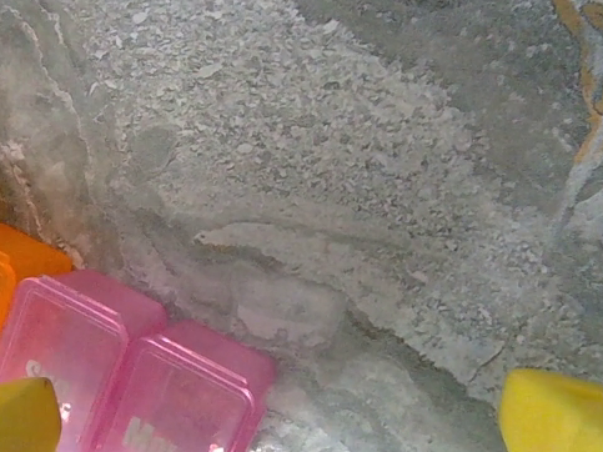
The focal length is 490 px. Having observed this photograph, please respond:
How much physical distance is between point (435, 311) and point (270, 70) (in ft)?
0.21

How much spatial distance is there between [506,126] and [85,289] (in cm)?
9.5

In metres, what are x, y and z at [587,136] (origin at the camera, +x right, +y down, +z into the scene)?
(0.057, -0.018, 0.099)

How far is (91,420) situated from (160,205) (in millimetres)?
50

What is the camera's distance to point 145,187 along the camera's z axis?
0.386ft

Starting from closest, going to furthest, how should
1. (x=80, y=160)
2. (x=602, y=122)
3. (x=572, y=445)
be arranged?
(x=572, y=445)
(x=602, y=122)
(x=80, y=160)

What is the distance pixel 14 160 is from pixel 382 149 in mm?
95

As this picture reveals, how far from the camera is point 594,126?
99mm

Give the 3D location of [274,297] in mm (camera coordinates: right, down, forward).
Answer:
(-6, 17, 113)

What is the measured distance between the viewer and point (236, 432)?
0.09m

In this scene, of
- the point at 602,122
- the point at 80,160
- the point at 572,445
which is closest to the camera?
the point at 572,445

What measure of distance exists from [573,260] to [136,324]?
0.09m

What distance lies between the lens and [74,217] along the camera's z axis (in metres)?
0.12

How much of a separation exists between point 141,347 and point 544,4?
10.7 cm

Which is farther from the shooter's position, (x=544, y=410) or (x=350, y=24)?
(x=350, y=24)

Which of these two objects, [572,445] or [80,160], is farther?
[80,160]

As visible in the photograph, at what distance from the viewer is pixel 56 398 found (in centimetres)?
9.2

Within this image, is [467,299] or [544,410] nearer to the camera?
[544,410]

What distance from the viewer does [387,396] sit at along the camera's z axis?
11.0 centimetres

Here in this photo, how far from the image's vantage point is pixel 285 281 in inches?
4.43

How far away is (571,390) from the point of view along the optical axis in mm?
84

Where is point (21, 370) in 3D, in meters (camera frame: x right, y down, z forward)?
(-0.059, 0.031, 0.100)

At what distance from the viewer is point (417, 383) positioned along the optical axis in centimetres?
10.8
